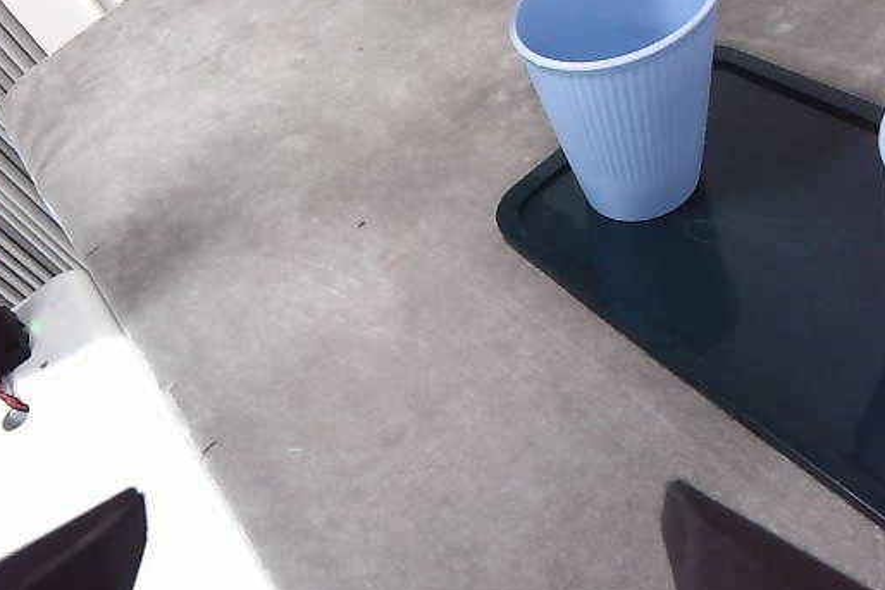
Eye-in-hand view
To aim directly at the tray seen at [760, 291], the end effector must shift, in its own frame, down.
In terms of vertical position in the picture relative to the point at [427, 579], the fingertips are further up.
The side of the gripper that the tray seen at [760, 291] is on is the right.
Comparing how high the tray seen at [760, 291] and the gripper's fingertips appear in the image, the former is higher.
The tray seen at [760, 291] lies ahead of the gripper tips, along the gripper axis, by 22 cm.
